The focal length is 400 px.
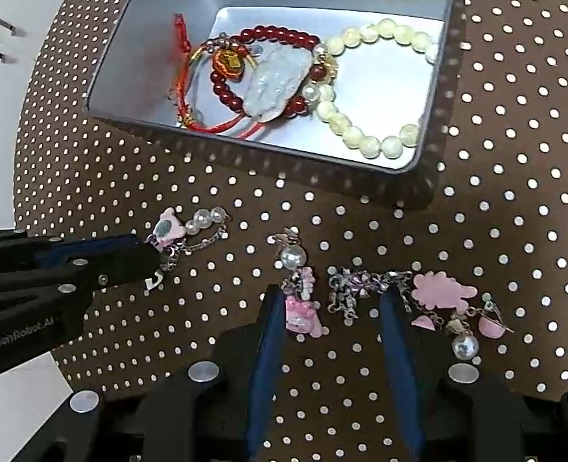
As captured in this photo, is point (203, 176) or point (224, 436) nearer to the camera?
point (224, 436)

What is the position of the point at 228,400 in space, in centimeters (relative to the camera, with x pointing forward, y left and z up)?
(7.8, 1.2, -3.5)

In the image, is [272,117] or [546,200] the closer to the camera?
[546,200]

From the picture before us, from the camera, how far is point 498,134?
143 mm

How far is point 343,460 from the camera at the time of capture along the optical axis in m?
0.157

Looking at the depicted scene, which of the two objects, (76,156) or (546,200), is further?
(76,156)

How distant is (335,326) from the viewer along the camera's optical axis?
163mm

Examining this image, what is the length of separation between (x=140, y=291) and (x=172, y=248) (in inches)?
1.30

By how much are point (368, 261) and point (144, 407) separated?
0.110m

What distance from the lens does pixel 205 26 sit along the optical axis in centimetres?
18.5

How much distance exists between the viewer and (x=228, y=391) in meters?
0.080

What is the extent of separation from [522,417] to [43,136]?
0.330 metres

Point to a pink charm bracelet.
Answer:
(364, 294)

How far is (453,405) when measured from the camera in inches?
2.79

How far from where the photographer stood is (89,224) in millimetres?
229

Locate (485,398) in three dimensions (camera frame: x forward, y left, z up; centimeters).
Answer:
(6.6, -3.8, -3.4)

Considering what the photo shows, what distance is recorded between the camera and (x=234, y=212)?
0.617 feet
